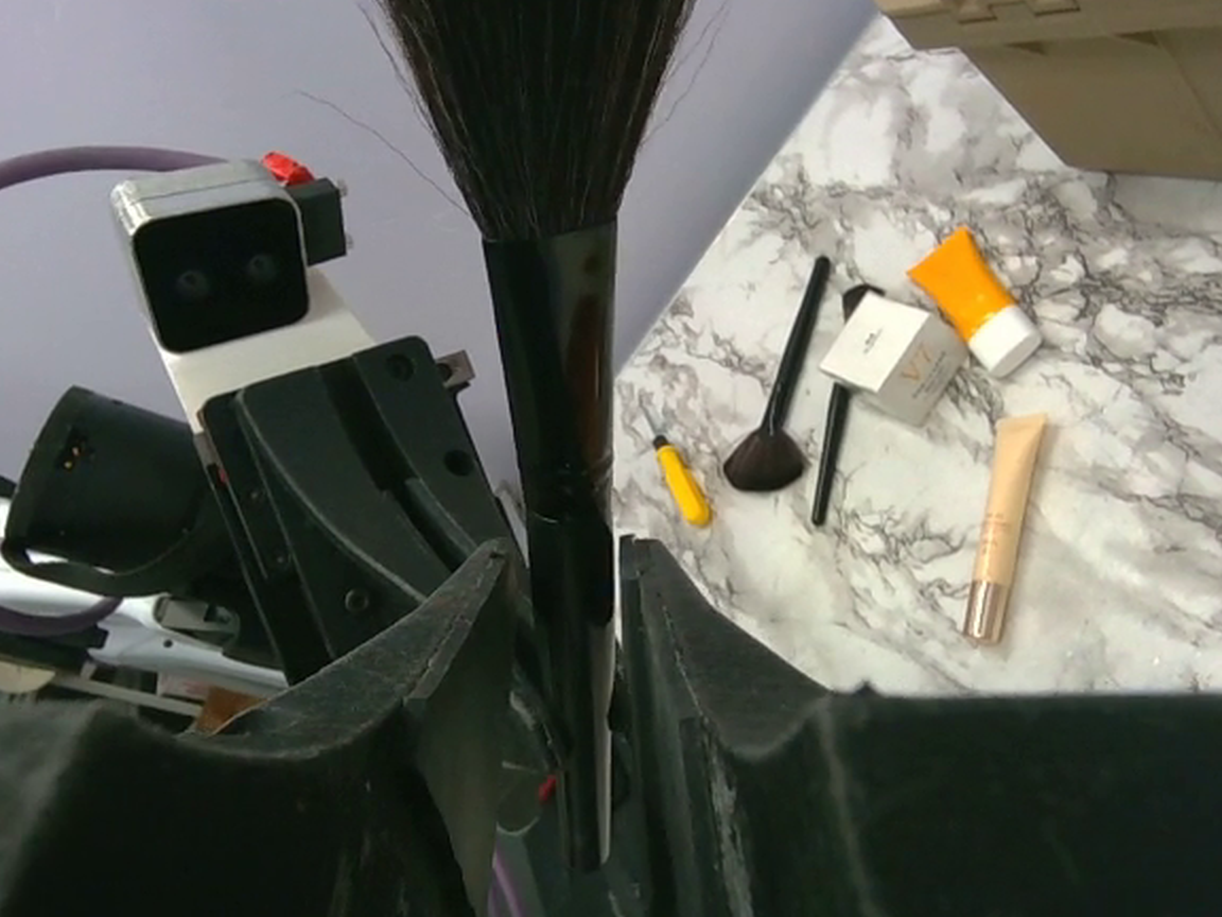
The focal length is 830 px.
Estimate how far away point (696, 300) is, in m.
0.749
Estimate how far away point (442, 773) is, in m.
0.080
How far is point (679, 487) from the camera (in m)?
0.639
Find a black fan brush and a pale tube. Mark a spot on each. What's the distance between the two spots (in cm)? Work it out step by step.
Black fan brush: at (535, 39), depth ≈ 8.5 cm
Pale tube: at (1015, 434), depth ≈ 45.2 cm
Gap across the image ≈ 23.4 cm
Depth gap = 45.2 − 8.5 = 36.7 cm
Distance = √(gap across the image² + depth gap²) = √(23.4² + 36.7²) = 43.5 cm
